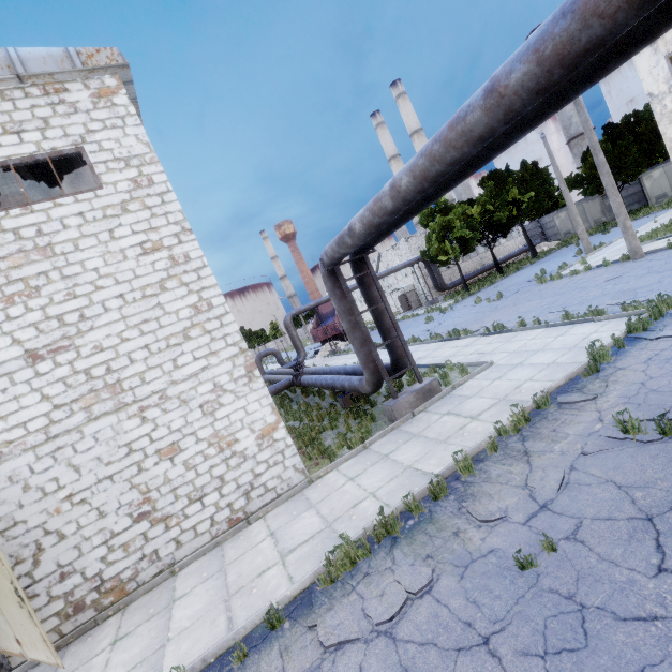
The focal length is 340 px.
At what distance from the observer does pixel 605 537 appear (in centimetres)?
390

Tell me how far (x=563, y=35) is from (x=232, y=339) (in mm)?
7767

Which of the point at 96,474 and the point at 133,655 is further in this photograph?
the point at 96,474

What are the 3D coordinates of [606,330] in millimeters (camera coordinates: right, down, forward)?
(7569, -151, 9559)

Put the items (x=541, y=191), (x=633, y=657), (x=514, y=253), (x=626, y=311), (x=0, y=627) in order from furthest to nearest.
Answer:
(x=514, y=253)
(x=541, y=191)
(x=626, y=311)
(x=0, y=627)
(x=633, y=657)

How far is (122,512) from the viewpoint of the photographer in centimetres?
744

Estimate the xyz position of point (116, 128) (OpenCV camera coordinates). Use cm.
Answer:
(-521, -494, 815)

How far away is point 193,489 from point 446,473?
5.68 meters

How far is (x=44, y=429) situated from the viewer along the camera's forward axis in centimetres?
711

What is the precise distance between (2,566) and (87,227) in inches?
254

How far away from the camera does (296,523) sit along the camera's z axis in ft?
23.0

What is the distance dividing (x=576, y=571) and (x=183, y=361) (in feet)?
25.9

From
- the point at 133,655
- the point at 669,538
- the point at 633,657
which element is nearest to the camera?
the point at 633,657

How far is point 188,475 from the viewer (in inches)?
314

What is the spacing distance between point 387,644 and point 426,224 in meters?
33.2

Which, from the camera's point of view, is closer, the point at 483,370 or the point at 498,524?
the point at 498,524

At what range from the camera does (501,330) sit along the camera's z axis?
1395 cm

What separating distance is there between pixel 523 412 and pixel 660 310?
207 inches

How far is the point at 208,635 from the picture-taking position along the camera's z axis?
16.7 ft

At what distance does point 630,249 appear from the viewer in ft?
52.1

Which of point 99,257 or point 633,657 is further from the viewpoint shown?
point 99,257

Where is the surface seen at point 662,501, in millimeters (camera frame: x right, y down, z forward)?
(3835, 1934, 4008)

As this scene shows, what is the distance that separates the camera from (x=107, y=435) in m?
7.48
